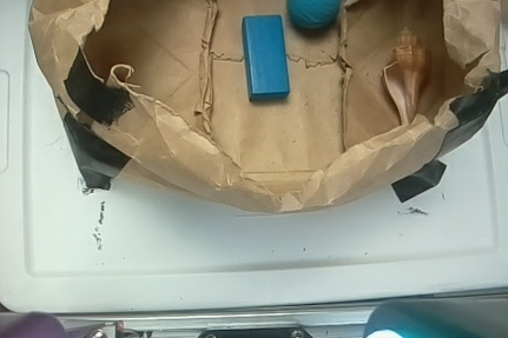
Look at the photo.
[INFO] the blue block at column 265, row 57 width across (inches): 1.2
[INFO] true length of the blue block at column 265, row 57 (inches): 2.6
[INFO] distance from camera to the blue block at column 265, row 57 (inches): 11.4
